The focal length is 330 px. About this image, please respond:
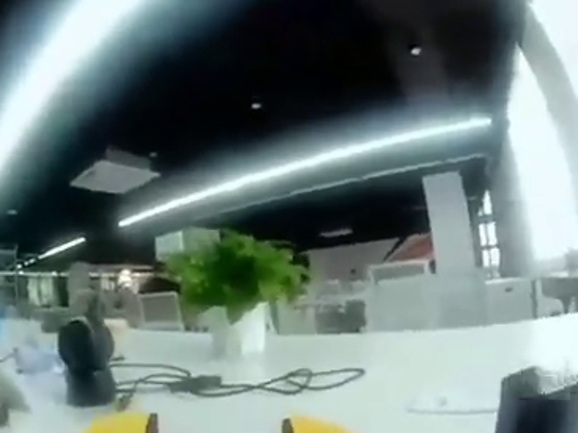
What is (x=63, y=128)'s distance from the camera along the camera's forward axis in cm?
289.3

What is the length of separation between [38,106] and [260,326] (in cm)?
315.2

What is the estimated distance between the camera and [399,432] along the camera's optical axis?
287 millimetres

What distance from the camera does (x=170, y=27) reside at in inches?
83.83

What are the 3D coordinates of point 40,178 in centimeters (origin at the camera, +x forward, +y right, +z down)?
(362.0, -332.6, -63.8)

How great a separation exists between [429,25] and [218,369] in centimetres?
281.7

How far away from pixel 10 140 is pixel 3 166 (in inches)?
24.93

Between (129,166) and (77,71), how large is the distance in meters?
1.70

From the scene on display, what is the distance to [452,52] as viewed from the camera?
2520 millimetres

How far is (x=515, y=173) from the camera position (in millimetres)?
3521

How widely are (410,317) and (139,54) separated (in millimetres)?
2634

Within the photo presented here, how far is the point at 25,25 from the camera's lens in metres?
1.59

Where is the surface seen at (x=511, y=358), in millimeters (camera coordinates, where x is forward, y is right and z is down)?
(450, 400, 222)

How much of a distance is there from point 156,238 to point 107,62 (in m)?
3.50

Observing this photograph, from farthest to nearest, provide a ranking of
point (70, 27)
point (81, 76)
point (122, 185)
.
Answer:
point (122, 185)
point (81, 76)
point (70, 27)

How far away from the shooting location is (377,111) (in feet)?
11.38

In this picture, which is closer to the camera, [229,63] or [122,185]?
[229,63]

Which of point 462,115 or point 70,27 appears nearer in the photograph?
point 70,27

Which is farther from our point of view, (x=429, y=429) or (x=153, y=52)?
(x=153, y=52)

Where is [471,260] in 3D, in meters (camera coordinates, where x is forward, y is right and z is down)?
(4.361, 2.705, 0.546)

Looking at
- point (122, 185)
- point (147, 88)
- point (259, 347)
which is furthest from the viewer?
point (122, 185)

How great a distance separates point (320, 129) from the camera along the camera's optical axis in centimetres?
377.9

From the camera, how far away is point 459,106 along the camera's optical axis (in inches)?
130.97
